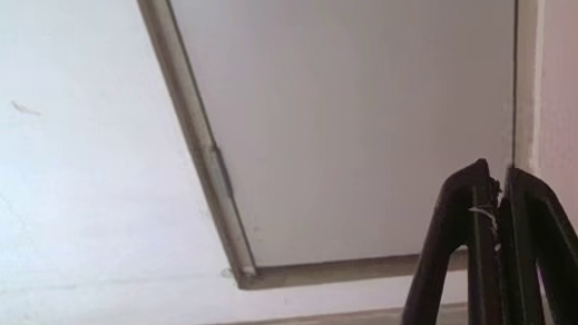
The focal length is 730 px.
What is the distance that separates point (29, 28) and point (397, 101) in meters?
0.522

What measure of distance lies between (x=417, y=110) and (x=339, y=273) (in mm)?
377

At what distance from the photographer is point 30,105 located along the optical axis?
3.804 ft

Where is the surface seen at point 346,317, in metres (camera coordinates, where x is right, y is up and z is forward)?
(0.111, -0.301, 1.394)

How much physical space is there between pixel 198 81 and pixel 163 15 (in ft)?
0.365

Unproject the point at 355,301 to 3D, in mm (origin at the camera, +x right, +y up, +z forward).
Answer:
(126, -266, 1377)

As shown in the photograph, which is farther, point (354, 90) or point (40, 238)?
point (40, 238)

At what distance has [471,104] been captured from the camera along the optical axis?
1118 mm

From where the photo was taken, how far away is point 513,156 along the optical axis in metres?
1.184

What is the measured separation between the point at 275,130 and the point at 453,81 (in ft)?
0.959

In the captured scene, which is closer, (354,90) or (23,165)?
(354,90)

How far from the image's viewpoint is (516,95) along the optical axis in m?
1.099

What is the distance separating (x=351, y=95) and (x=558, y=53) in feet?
1.043

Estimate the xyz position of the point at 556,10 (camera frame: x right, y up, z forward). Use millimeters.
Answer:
(369, 215, 975)

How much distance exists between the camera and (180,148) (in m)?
1.187

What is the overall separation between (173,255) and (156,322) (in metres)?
0.190

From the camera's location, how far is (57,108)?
1161 mm

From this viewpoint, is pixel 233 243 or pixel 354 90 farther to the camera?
pixel 233 243

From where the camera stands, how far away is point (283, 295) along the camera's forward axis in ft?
4.510

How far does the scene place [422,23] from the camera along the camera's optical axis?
1045mm

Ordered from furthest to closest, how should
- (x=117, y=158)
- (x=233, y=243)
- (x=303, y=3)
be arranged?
(x=233, y=243) > (x=117, y=158) > (x=303, y=3)

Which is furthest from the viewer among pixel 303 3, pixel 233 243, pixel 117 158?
pixel 233 243

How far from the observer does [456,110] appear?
1126 millimetres
